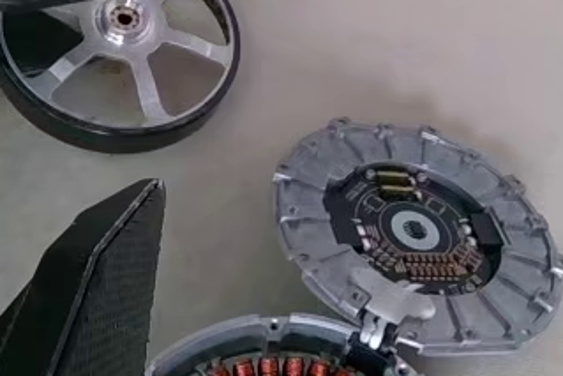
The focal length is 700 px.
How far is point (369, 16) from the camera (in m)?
0.28
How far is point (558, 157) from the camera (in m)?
0.26
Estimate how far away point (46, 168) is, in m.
0.22
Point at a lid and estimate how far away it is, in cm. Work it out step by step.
Pixel: (410, 235)
Opposite edges: (312, 132), (523, 343)
Size in pixels = √((523 − 312)² + (343 − 132)²) = 298 px
Actual size ≈ 8.8 cm
Depth = focal length × actual size ÷ size in pixels = 700 × 8.8 ÷ 298 = 20.7 cm
